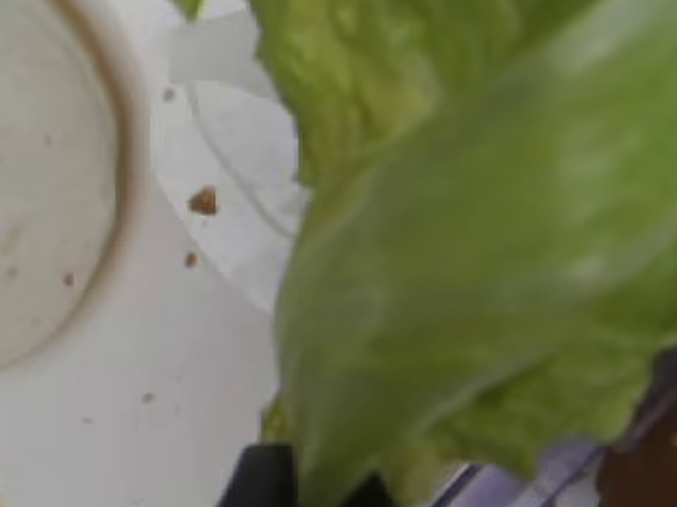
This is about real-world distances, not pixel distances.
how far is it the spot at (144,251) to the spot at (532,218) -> 13.0 cm.
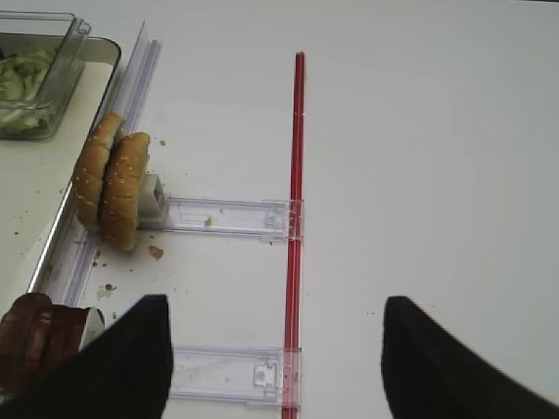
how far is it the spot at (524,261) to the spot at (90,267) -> 34.5 cm.
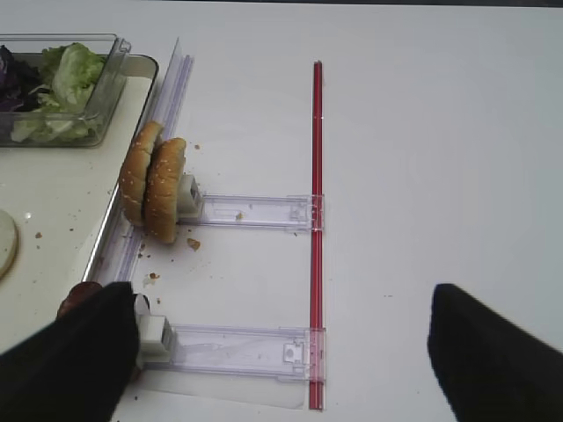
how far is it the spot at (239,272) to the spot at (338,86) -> 26.4 cm.
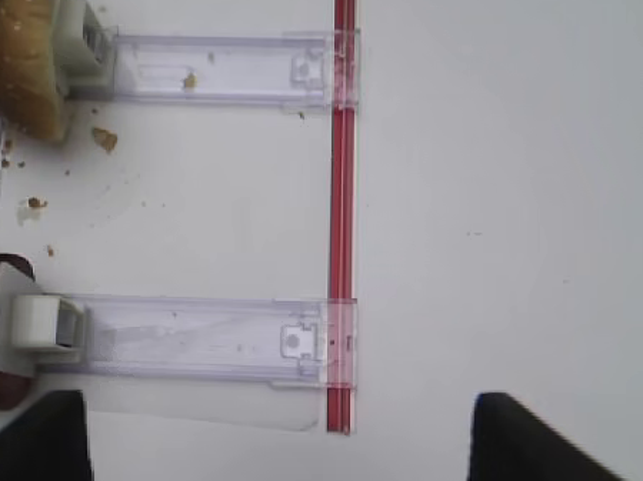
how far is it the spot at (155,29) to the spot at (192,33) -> 1.8 cm.
